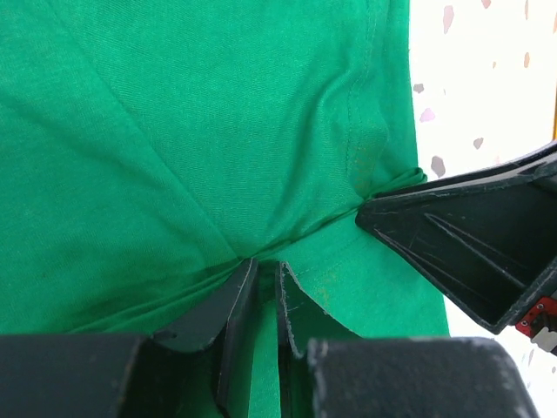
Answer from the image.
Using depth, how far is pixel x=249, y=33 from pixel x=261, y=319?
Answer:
12.4 centimetres
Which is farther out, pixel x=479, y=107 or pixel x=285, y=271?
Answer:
Pixel x=479, y=107
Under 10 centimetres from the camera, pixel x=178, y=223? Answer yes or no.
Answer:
No
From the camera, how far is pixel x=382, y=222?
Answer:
17.0 centimetres
